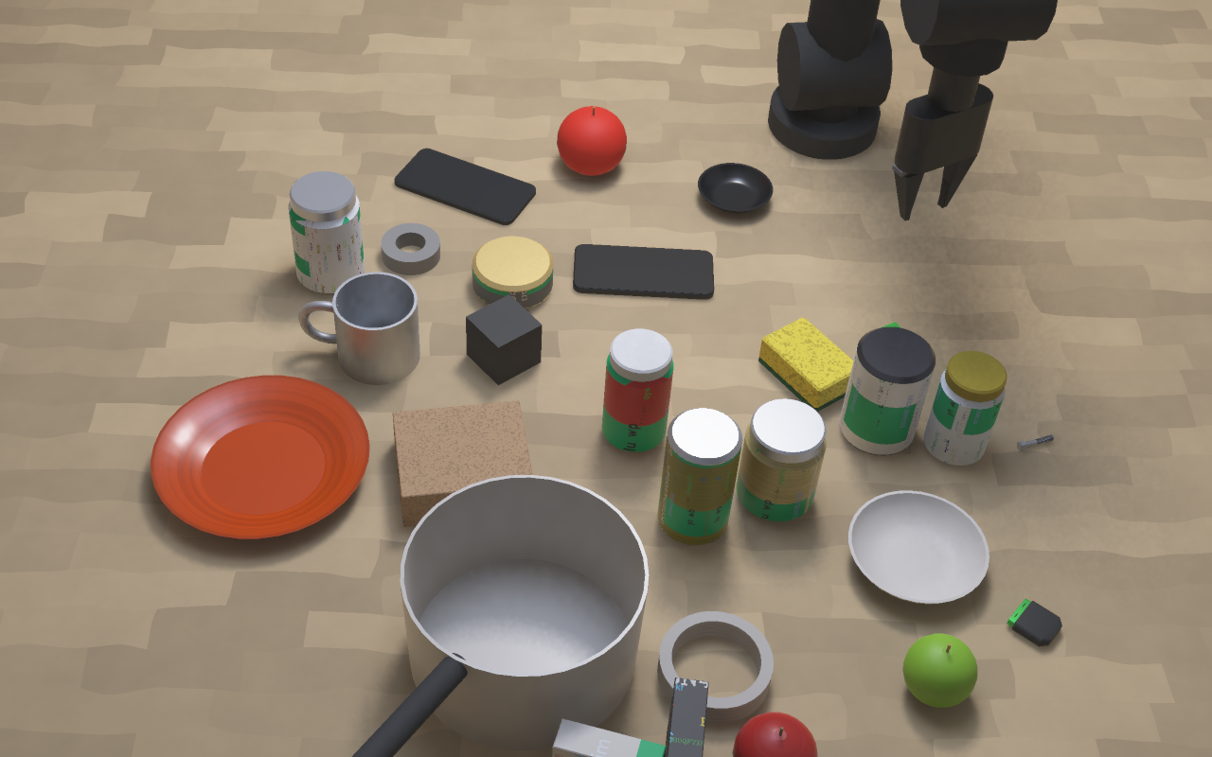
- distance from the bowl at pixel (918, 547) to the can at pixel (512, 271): 1.6 feet.
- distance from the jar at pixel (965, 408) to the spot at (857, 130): 1.6 feet.
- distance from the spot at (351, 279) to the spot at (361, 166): 0.9 feet.
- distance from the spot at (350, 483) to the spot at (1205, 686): 2.5 feet.
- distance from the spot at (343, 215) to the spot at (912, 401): 1.9 feet.
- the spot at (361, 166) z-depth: 5.8 feet.
